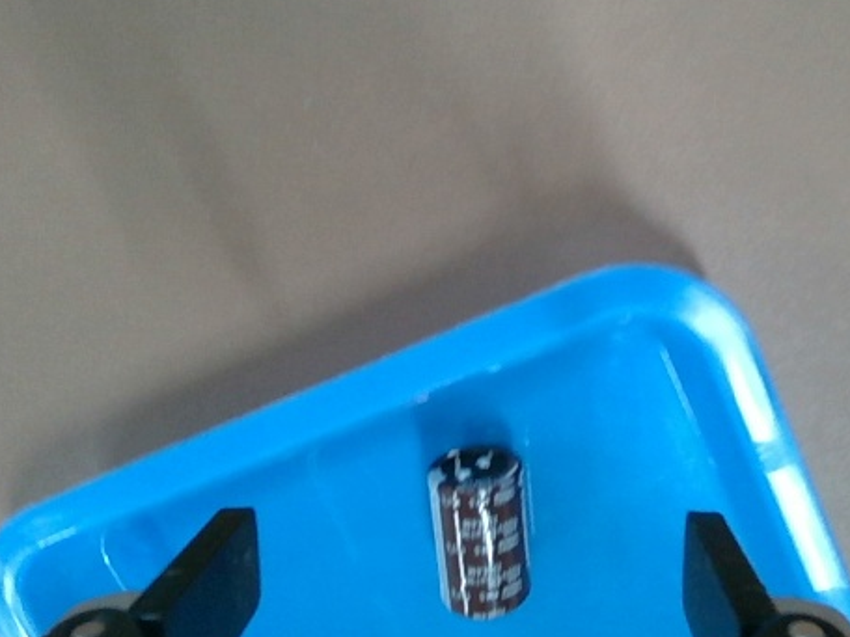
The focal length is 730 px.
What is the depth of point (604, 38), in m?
0.215
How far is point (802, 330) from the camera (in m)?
0.231
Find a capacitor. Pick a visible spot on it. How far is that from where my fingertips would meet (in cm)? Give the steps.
Where the fingertips would meet: at (471, 550), depth: about 16.4 cm
Capacitor: at (483, 533), depth: about 21.9 cm
Forward = object depth - fingertip depth = 21.9 - 16.4 = 5.5 cm
Right of the fingertips: about 0.0 cm
Down from the fingertips: about 1.5 cm
Total distance = sqrt(forward^2 + right^2 + down^2) = sqrt(5.5^2 + 0.0^2 + 1.5^2) = 5.7 cm
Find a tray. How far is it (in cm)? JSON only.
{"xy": [660, 384], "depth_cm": 23.4}
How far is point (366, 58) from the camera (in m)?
0.221
